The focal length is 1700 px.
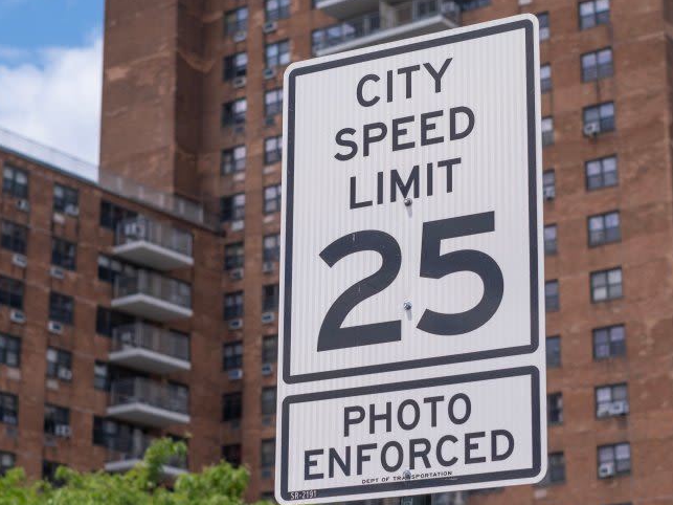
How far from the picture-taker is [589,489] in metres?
71.4

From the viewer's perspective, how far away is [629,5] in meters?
76.2

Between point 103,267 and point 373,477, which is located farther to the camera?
point 103,267

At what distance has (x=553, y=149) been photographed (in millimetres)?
76634

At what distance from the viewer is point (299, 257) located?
5819 mm

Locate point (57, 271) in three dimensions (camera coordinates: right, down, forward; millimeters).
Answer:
(-12074, 842, 74220)

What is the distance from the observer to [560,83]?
77.2 metres

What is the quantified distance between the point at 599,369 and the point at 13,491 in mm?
36747

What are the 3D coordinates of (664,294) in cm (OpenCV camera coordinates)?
(1389, 179, 7180)

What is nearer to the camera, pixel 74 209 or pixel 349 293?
pixel 349 293

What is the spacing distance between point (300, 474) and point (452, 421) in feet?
1.93

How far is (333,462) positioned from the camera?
553 cm

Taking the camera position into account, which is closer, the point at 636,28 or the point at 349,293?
the point at 349,293

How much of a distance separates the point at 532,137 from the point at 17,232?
68540mm

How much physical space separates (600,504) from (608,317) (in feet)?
26.3

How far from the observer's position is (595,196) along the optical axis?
7472cm

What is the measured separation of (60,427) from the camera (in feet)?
240

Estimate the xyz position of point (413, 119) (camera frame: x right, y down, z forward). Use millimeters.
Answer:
(258, -441, 5682)

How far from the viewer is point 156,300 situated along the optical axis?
77546mm

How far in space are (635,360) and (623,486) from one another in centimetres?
536

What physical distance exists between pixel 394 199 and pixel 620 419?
6749 centimetres
